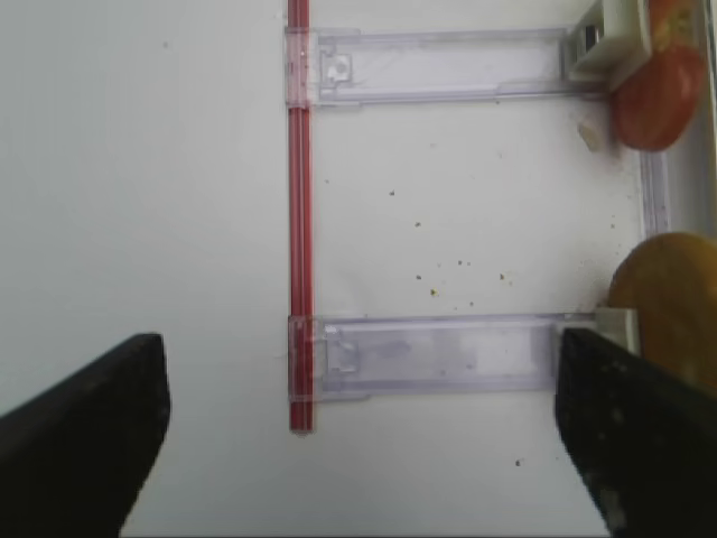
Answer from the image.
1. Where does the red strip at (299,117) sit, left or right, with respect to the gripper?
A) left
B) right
A) left
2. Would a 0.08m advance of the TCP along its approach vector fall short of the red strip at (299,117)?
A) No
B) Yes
B) Yes
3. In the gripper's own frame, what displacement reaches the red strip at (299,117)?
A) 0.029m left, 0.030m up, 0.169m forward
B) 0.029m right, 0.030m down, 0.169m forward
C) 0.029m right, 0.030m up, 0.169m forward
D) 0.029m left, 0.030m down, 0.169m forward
A) 0.029m left, 0.030m up, 0.169m forward
